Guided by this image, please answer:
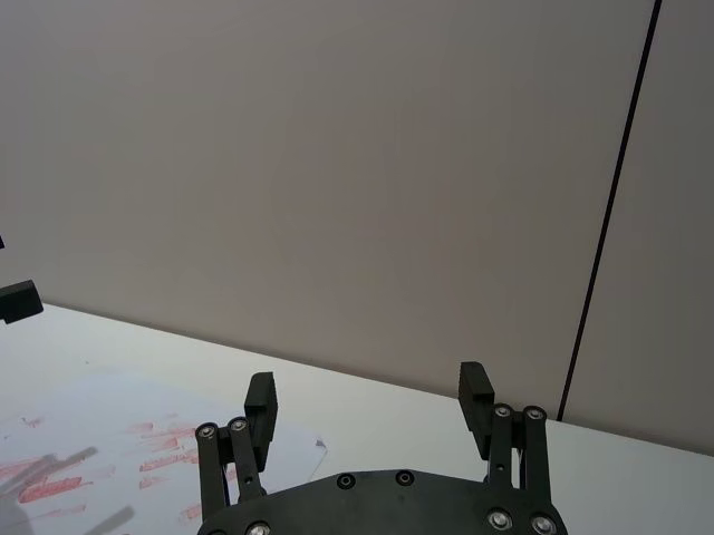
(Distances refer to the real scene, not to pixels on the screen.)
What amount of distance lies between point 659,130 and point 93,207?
2.025 ft

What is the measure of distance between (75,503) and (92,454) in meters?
0.049

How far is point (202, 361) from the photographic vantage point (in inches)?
19.85

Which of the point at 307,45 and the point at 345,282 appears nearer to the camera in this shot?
the point at 307,45

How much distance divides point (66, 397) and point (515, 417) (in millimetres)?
461

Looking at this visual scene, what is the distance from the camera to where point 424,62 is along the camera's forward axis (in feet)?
1.296

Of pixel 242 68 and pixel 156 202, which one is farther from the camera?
pixel 156 202

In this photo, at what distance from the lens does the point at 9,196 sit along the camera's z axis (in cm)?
58.1

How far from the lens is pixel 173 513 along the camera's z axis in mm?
327

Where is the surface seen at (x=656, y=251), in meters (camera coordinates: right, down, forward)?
(0.265, -0.015, 0.387)

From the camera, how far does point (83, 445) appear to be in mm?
383

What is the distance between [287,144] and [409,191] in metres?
0.137

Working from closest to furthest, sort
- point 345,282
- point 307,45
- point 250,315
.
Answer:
point 307,45, point 345,282, point 250,315

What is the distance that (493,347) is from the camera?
45.7 centimetres

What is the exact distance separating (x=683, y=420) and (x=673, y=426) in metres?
0.011

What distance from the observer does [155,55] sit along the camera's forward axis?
1.525ft

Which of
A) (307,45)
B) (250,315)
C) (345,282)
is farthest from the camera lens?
(250,315)

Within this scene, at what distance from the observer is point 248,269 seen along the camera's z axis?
51.2 centimetres

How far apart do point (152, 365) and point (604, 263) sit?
0.484 meters

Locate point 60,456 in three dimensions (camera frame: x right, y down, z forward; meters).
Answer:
(-0.255, 0.162, 0.371)

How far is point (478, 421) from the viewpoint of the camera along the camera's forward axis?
0.486ft

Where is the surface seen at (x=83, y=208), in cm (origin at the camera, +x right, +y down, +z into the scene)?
(-35.3, -7.5, 55.5)

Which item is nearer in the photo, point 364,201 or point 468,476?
point 468,476
